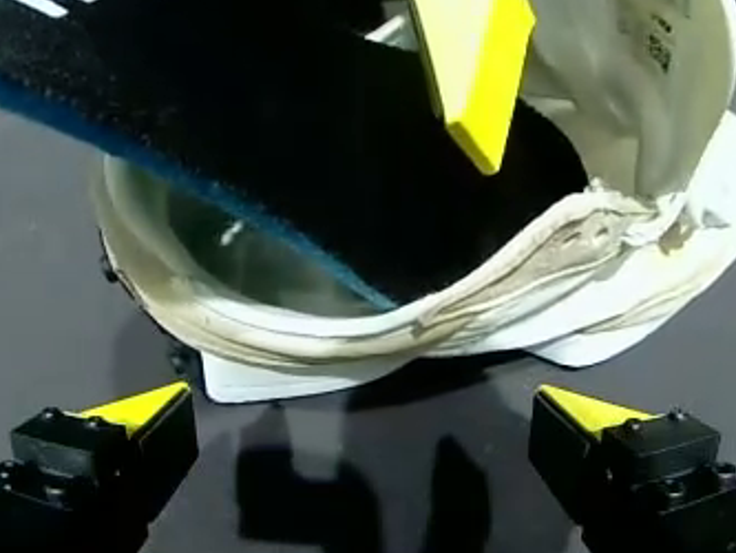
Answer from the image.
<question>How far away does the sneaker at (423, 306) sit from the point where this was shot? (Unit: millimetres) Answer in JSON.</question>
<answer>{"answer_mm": 109}</answer>
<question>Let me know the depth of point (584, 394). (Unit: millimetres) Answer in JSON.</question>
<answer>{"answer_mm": 185}</answer>
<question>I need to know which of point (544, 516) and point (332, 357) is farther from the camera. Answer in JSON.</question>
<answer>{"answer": "point (544, 516)"}</answer>
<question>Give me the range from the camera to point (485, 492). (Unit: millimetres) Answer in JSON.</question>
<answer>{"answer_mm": 173}</answer>
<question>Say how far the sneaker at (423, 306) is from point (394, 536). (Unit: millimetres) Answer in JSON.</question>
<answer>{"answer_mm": 115}</answer>
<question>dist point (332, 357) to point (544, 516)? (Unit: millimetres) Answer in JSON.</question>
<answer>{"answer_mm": 124}</answer>
